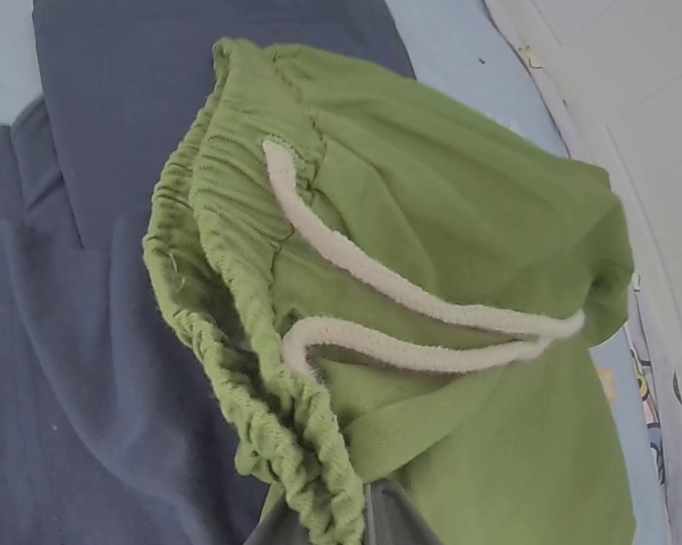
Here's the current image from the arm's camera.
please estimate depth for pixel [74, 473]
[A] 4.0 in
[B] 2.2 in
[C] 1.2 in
[A] 4.0 in

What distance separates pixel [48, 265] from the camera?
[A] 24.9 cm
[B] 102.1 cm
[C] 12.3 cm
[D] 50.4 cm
[C] 12.3 cm

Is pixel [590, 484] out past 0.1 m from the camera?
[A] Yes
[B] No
[A] Yes

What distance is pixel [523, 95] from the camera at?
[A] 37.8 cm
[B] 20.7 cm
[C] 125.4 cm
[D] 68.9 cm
[A] 37.8 cm

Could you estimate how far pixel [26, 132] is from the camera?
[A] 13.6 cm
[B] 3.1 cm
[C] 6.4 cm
[A] 13.6 cm

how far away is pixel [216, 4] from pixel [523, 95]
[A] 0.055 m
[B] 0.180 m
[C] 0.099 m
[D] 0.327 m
[D] 0.327 m

